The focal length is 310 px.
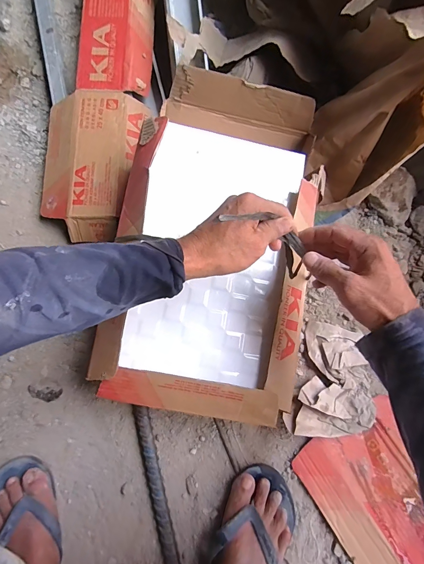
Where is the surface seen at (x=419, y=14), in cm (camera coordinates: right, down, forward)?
(25.9, -33.3, 38.6)

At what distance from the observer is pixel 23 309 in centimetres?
23.2

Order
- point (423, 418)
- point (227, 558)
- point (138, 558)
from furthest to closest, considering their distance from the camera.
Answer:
point (138, 558) > point (227, 558) > point (423, 418)

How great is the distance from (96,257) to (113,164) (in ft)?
1.22

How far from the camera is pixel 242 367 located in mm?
450

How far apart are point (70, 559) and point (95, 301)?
1.536 feet

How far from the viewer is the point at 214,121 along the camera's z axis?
1.835ft

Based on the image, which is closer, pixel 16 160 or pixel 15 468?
pixel 15 468

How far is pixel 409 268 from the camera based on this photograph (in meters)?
0.59

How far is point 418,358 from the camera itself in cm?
28.1

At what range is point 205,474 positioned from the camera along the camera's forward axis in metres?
0.50

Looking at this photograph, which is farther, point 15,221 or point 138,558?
point 15,221

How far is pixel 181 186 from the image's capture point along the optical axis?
472 mm

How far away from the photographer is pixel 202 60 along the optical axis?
0.62m

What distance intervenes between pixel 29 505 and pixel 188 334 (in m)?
0.34

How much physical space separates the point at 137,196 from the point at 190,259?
7.80 inches

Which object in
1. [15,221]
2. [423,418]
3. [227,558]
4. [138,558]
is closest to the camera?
[423,418]

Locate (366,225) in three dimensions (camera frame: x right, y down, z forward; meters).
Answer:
(0.306, -0.113, 0.617)

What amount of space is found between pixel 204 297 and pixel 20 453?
39.8 cm

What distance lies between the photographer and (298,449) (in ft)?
1.68

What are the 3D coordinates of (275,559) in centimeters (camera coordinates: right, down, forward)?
(9.0, 39.4, 44.0)

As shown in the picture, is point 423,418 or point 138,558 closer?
point 423,418

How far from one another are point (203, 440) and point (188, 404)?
0.436ft
